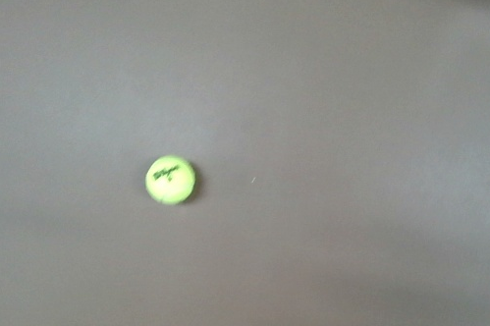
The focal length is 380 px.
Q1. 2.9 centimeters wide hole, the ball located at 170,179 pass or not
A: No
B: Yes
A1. A: No

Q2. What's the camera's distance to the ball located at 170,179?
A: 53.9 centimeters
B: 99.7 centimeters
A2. A: 53.9 centimeters

